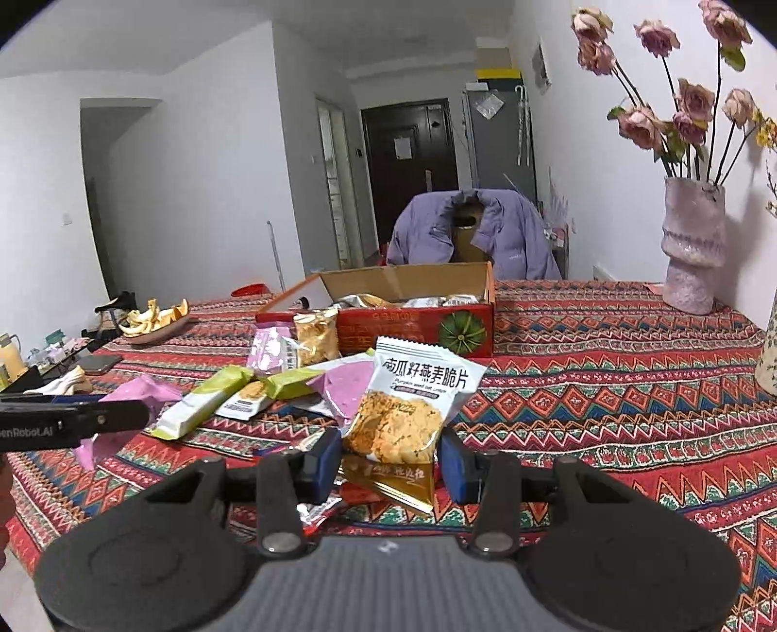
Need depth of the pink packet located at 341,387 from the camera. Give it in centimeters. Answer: 35 centimeters
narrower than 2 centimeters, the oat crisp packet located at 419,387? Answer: no
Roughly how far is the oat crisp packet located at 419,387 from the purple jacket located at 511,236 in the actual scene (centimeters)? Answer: 119 centimeters
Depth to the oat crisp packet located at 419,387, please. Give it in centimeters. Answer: 15 centimeters
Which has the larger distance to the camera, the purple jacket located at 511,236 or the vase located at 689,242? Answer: the purple jacket
